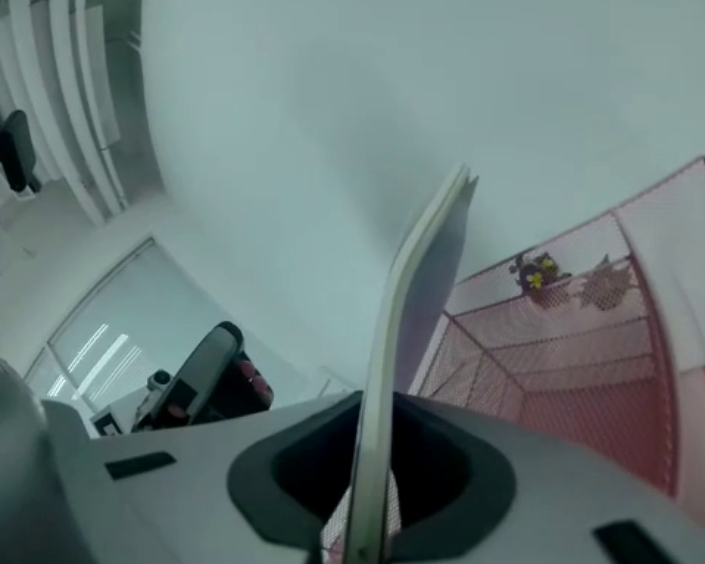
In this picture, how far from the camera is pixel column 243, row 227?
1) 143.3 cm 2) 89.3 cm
2)
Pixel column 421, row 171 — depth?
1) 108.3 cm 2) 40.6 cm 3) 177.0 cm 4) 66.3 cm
2)
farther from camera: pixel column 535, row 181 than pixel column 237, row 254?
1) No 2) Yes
1)
